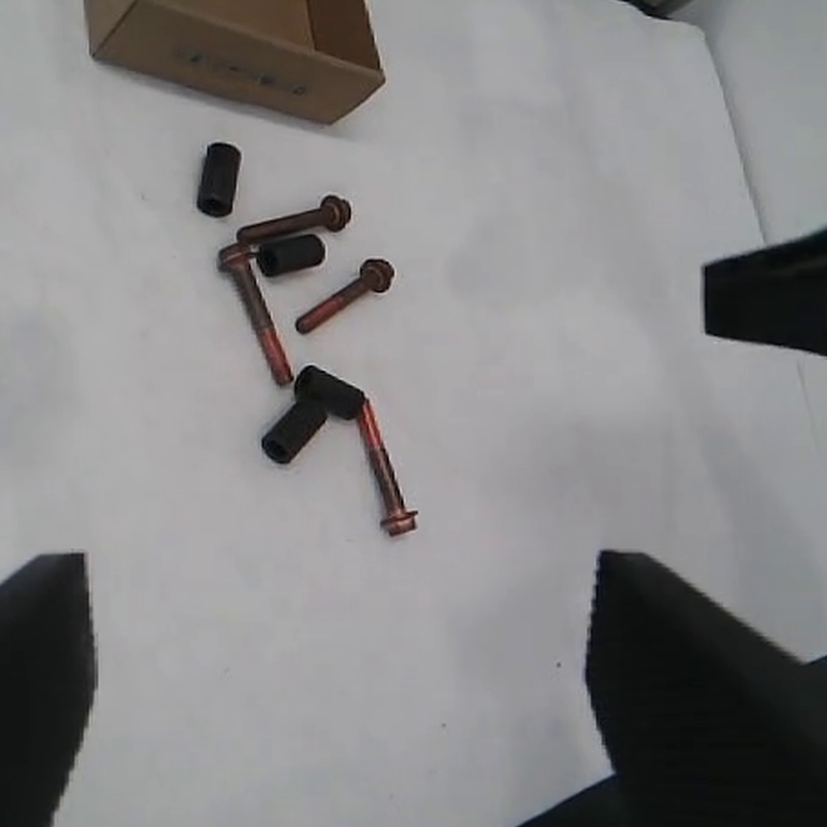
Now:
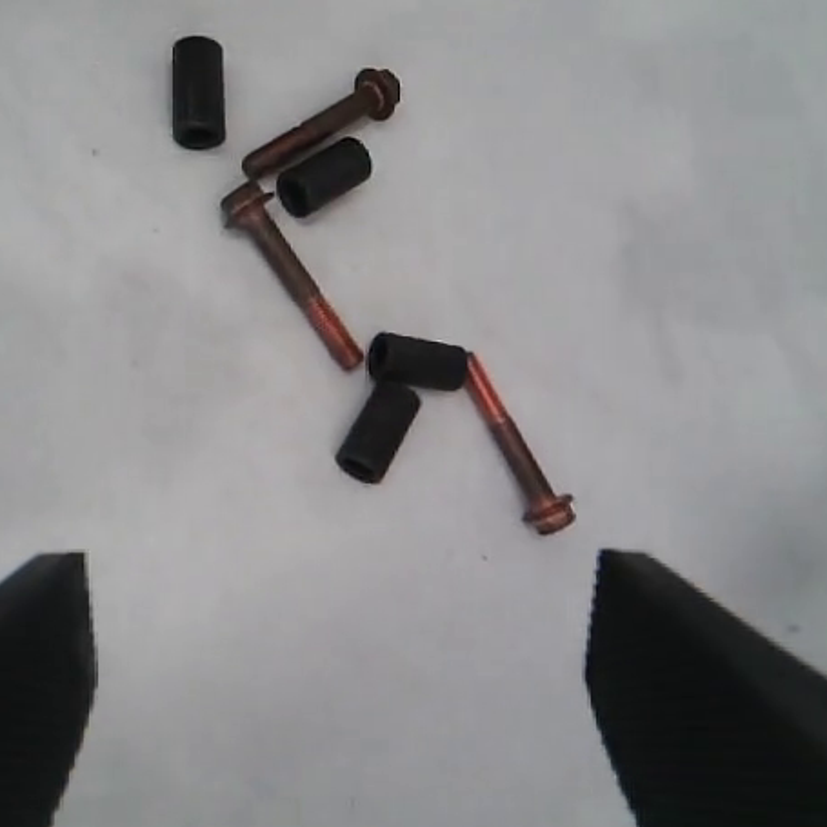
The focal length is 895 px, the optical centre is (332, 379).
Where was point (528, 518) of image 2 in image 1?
[384, 521]
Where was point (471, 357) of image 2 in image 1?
[366, 401]
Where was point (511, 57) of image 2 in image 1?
[428, 216]
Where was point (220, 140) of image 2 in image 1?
[228, 212]
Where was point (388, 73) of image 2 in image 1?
[345, 202]
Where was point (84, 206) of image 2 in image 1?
[131, 230]
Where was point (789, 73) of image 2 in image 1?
[621, 280]
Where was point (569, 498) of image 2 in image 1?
[414, 513]
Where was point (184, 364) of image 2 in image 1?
[173, 349]
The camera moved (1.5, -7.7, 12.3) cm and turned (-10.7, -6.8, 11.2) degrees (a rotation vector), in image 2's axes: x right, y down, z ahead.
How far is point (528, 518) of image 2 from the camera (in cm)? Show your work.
Match in image 1: (384, 521)
Lens distortion: small
Without the rotation = (384, 521) rotated by (10.7, 6.8, -11.2) degrees = (501, 331)
Shift in y = 331 - 518 = -187 px
Pixels from centre = 331 - 379 = -48 px
Depth = (focal length * move down - pixels from centre * move ahead) / shift = (895 * (-7.7) - (-48) * 12.3) / (-187) = (-6891.5 - (-590.4)) / (-187) = -6301.1 / (-187) = 33.7 cm
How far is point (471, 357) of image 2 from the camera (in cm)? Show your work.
Match in image 1: (366, 401)
Lens distortion: small
Without the rotation = (366, 401) rotated by (10.7, 6.8, -11.2) degrees = (461, 215)
Shift in y = 215 - 357 = -142 px
Pixels from centre = 215 - 379 = -164 px
Depth = (focal length * move down - pixels from centre * move ahead) / shift = (895 * (-7.7) - (-164) * 12.3) / (-142) = (-6891.5 - (-2017.2)) / (-142) = -4874.3 / (-142) = 34.3 cm
